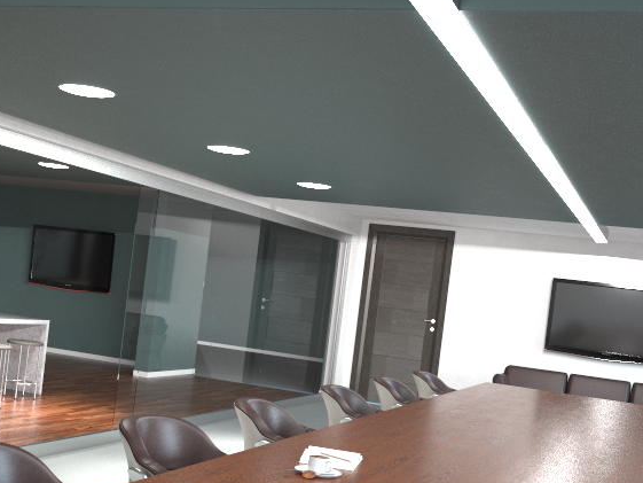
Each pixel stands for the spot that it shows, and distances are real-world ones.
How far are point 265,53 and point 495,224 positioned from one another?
7883 mm

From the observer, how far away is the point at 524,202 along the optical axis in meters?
7.09

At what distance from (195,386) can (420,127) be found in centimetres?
454

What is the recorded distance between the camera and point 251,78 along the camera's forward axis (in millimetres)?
3863

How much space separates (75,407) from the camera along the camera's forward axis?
8.68 meters

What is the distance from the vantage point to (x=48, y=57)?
3875 mm

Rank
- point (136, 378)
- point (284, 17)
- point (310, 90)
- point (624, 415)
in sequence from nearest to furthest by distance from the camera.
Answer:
point (284, 17) → point (310, 90) → point (624, 415) → point (136, 378)

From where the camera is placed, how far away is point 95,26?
10.8ft

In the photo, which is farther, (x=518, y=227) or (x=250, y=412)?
(x=518, y=227)

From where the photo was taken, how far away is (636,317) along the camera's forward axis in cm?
1119

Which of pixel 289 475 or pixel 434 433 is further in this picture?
pixel 434 433

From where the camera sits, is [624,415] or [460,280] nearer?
[624,415]

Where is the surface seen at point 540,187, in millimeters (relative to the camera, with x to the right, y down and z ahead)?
(1290, -314, 6183)

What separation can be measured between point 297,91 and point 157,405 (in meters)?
4.43

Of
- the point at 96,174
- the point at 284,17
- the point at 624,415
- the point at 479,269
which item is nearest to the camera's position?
the point at 284,17

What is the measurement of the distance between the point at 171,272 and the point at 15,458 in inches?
205

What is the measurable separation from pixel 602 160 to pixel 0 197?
35.5ft

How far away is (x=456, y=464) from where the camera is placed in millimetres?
3693

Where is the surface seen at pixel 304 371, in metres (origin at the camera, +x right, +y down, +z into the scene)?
(-0.19, 1.43, 11.14)

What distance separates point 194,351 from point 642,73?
5.77m

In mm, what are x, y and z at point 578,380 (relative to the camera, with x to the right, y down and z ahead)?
(2645, 1441, 10686)

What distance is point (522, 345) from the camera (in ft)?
38.2

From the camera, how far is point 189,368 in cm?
835
